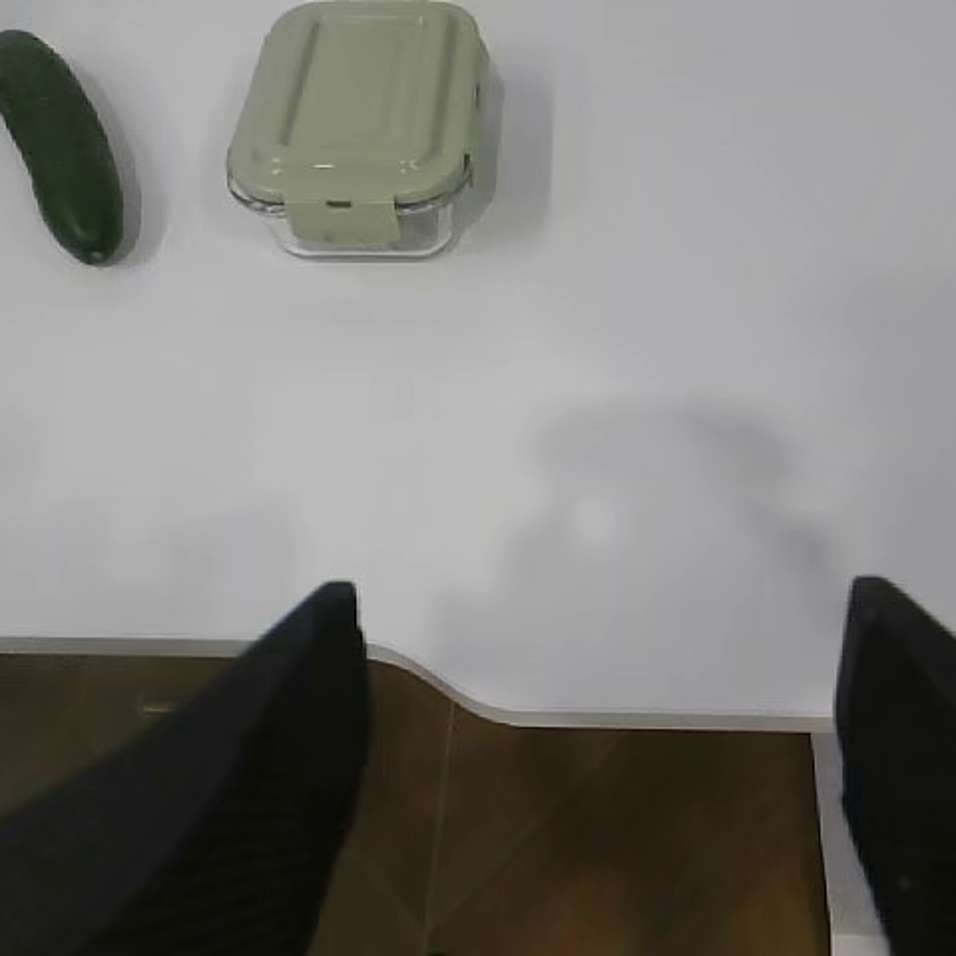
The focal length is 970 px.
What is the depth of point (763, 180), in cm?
49.5
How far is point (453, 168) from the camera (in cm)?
42.6
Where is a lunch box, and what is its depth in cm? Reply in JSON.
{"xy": [361, 124], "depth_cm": 43.3}
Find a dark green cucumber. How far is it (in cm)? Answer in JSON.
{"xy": [54, 146], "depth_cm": 45.8}
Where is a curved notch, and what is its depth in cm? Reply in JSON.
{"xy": [469, 698], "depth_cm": 34.7}
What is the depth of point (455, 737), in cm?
102.6
